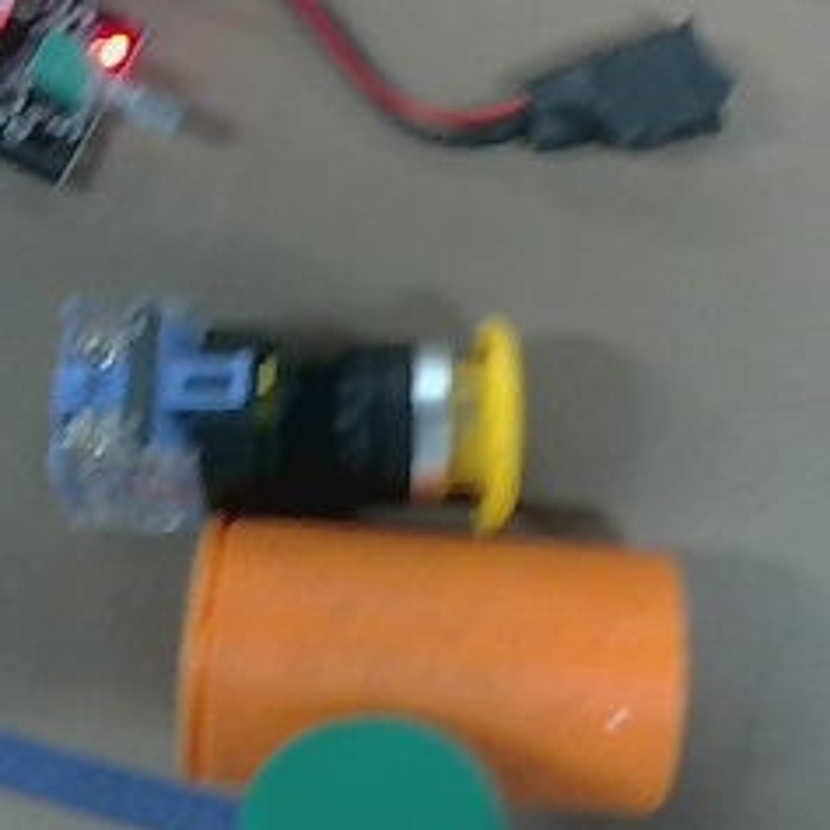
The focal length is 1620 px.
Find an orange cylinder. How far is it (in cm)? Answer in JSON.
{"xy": [534, 646], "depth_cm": 24.7}
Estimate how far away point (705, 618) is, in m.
0.29
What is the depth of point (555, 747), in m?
0.25
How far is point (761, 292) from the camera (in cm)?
30.0
